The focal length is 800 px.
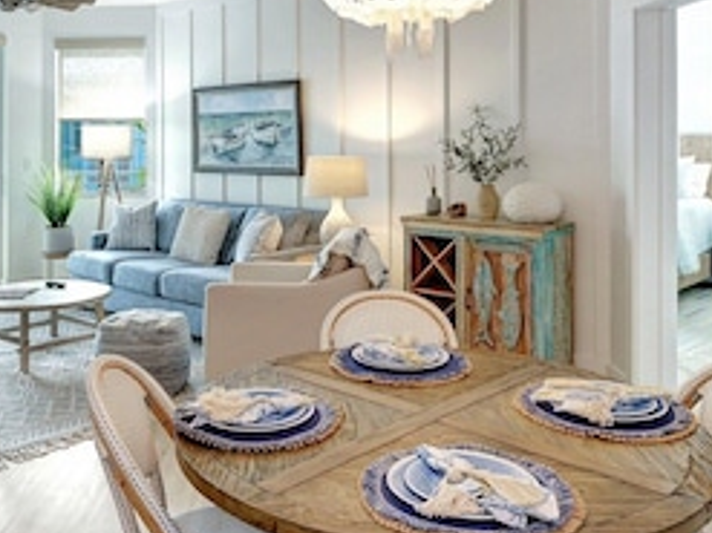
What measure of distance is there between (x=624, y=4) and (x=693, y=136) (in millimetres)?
3782

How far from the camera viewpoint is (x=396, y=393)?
83.8 inches

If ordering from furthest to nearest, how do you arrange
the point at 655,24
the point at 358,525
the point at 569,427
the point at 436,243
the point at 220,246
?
the point at 220,246, the point at 436,243, the point at 655,24, the point at 569,427, the point at 358,525

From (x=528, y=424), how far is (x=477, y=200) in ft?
10.0

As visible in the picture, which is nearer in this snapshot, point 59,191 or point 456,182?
point 456,182

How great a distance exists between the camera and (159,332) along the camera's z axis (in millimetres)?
4305

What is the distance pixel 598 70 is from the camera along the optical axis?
4431mm

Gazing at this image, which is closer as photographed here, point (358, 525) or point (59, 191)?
point (358, 525)

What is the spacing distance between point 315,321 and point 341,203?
1.97 metres

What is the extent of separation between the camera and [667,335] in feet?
14.0

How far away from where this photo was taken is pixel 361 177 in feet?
17.5

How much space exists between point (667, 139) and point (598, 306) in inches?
38.6

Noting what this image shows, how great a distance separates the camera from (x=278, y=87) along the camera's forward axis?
19.9ft

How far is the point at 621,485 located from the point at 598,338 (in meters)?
3.15

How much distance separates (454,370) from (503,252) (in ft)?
7.81

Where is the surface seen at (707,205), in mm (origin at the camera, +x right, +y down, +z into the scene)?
(2754, -534, 6697)

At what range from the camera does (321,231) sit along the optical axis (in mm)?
5633

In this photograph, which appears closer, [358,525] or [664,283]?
[358,525]

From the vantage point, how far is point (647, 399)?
6.42 ft

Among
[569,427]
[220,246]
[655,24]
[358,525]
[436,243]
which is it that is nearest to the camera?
[358,525]

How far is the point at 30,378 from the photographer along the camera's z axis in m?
4.51

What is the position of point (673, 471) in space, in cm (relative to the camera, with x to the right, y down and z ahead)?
(59, 37, 166)

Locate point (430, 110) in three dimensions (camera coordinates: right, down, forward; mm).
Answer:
(473, -1050, 5277)
